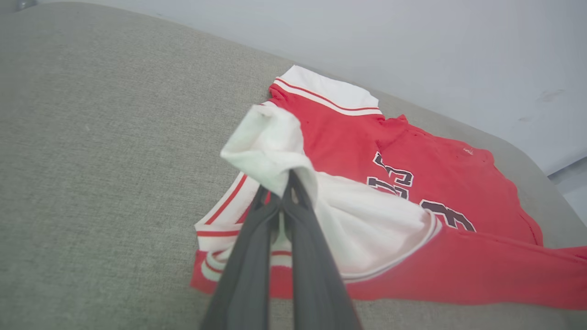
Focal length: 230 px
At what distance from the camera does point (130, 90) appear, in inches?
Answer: About 9.1 inches.
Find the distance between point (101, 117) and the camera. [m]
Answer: About 0.202 meters.
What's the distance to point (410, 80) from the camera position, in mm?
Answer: About 621 millimeters.
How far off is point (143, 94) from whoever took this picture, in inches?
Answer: About 9.2 inches.
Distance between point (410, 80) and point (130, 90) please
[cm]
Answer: About 64.8 centimeters.
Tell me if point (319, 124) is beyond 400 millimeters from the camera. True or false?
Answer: False.
